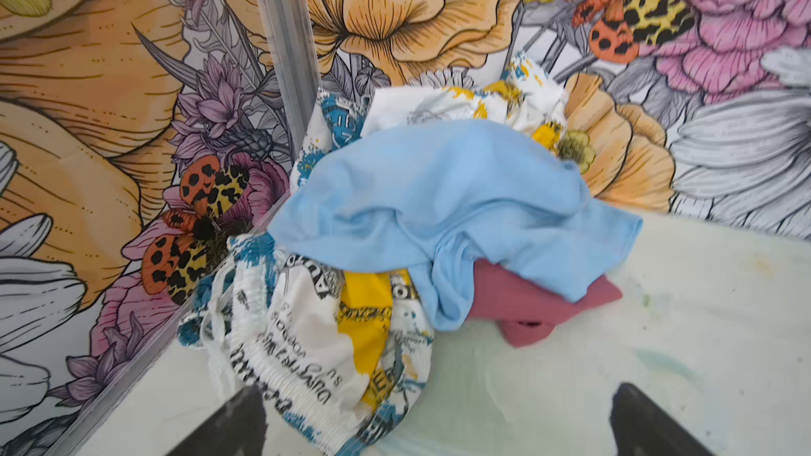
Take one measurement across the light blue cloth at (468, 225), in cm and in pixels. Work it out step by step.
Physical size ≈ 25.0 cm
Edge pixels: (331, 152), (586, 288)
Size in pixels = √((586 - 331)² + (288 - 152)²) = 289 px
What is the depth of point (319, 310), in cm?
25.5
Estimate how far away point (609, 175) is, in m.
0.45
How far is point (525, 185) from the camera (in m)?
0.30
